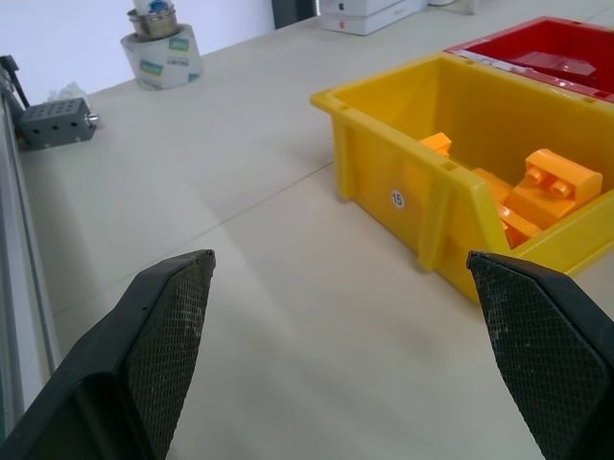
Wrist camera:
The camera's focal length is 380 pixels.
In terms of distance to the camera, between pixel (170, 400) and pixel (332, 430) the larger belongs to pixel (332, 430).
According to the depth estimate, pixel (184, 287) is 8.2cm from the camera.
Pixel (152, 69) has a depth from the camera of 49.4cm.
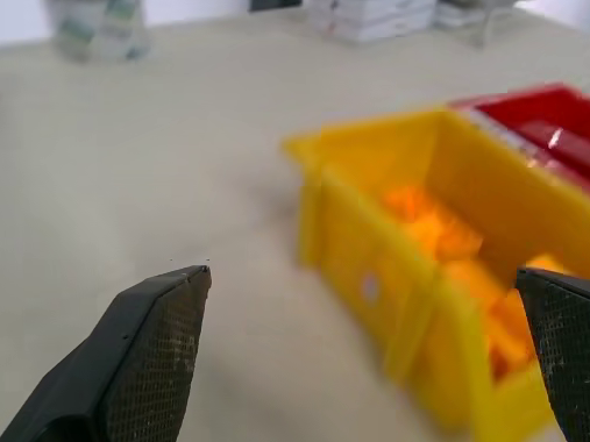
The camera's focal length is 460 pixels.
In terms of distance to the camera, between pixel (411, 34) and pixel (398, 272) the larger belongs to pixel (411, 34).
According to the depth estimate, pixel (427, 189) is 31.1cm from the camera.
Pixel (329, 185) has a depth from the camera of 22.2cm.
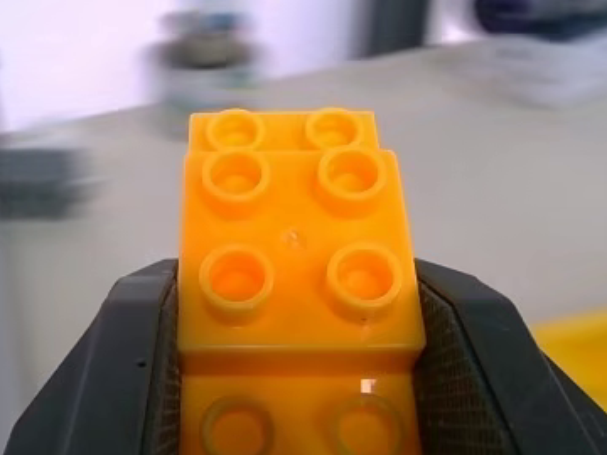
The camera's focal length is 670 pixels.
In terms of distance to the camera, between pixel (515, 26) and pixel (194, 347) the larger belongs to pixel (515, 26).
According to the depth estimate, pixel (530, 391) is 6.9cm from the camera.
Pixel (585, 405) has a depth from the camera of 6.9cm.
